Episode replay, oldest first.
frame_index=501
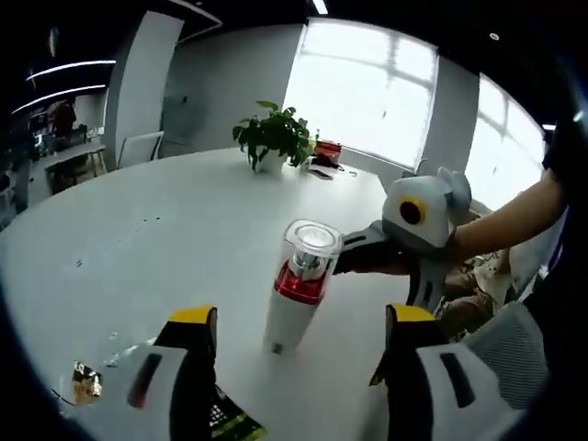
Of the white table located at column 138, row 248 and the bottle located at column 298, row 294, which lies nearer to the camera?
bottle
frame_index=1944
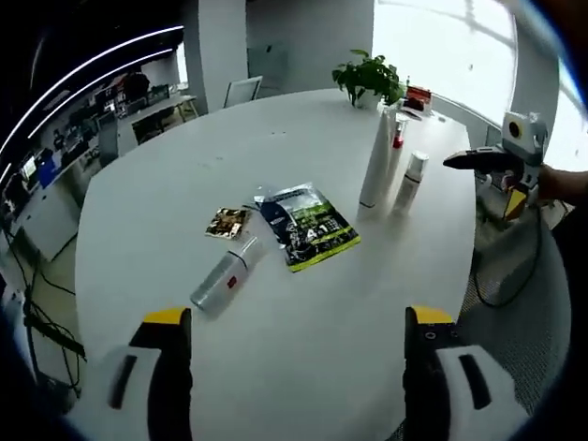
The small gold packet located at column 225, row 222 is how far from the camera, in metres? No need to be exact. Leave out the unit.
0.32
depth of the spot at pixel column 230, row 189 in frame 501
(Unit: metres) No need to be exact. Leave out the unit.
0.61
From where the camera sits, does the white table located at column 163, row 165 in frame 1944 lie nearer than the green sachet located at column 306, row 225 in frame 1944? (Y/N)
N
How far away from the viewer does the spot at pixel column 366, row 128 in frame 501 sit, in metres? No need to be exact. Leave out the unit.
2.02
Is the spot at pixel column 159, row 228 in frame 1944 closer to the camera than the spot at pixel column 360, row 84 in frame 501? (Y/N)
Y
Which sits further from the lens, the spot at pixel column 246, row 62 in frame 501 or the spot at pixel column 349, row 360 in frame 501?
spot at pixel column 246, row 62 in frame 501
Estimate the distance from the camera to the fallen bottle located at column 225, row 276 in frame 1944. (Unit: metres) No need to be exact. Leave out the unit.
0.22
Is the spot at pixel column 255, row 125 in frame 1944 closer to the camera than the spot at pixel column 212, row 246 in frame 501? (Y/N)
N
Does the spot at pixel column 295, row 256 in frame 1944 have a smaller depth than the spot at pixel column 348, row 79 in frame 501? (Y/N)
Y
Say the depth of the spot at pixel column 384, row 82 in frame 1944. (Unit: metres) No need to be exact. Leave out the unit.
0.71
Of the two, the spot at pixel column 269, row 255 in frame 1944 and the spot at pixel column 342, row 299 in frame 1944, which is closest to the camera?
spot at pixel column 342, row 299 in frame 1944
